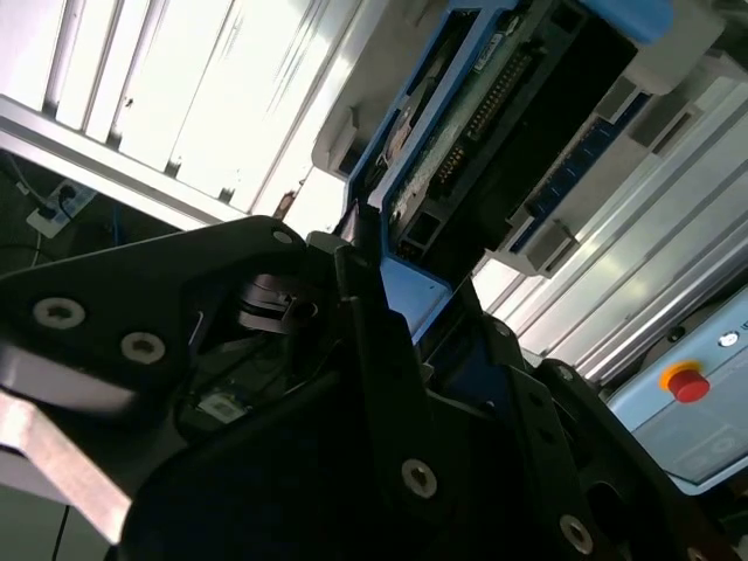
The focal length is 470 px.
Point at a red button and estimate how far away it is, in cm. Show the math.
Pixel: (686, 381)
Endpoints: (674, 363), (692, 402)
Apparent span = √((692 − 674)² + (402 − 363)²) = 43 px
Physical span ≈ 3.6 cm
Depth = focal length × physical span ÷ apparent span = 470 × 3.6 ÷ 43 = 39.3 cm
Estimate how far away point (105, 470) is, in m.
0.061
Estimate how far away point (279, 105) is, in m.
0.302
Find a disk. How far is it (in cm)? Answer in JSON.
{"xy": [468, 130], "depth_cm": 11.9}
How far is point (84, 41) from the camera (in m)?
0.275
